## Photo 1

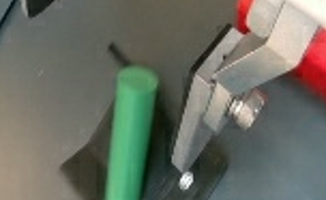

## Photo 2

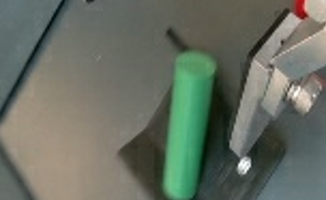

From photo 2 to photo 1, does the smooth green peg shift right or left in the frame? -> left
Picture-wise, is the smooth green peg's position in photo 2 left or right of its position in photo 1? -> right
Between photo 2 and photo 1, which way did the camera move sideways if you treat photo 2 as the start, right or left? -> right
